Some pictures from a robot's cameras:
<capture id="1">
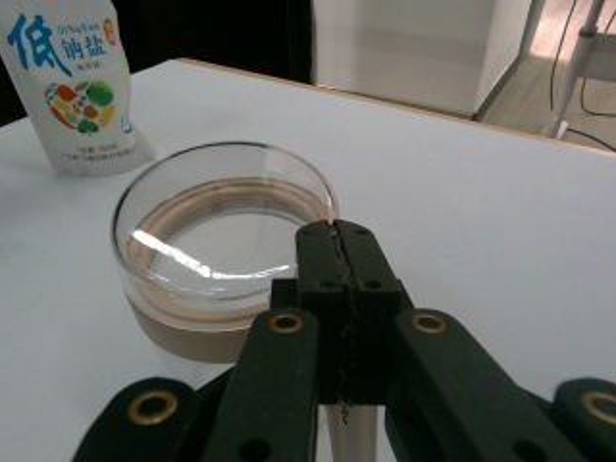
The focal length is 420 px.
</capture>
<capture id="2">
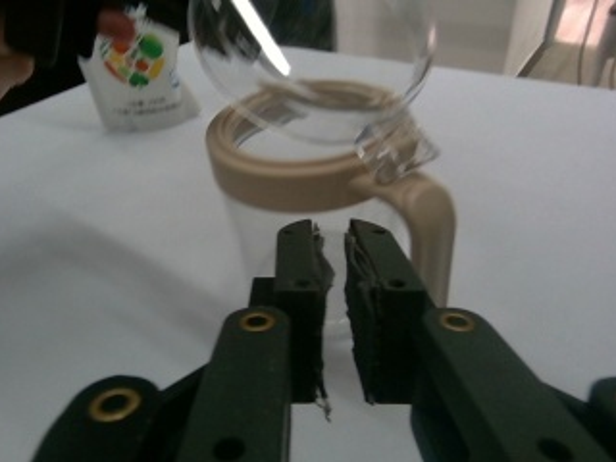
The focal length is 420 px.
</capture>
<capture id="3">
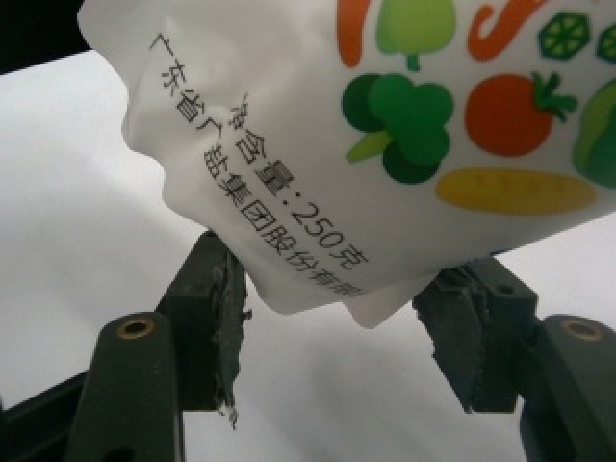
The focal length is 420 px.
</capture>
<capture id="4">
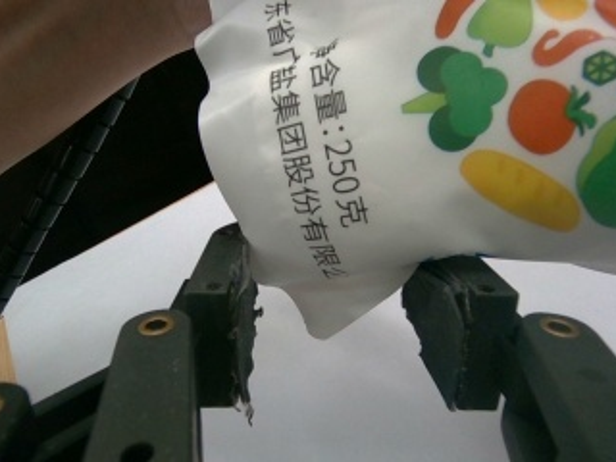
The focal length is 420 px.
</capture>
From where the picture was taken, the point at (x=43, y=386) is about 25.0 cm away.
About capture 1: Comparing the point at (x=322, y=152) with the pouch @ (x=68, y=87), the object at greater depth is the point at (x=322, y=152).
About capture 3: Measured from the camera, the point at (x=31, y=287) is 16.2 cm away.
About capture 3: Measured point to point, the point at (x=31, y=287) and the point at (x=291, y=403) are 11.4 cm apart.
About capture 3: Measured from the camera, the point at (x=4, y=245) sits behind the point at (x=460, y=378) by 9.7 cm.
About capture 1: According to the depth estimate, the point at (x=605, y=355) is 21.2 cm from the camera.
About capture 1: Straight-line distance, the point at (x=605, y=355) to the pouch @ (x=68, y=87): 38.8 cm.
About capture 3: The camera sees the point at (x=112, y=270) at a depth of 16.9 cm.
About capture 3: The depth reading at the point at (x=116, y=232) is 18.5 cm.
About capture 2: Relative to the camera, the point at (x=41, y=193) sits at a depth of 31.5 cm.
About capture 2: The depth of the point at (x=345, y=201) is 13.9 cm.
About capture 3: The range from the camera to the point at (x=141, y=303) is 15.7 cm.
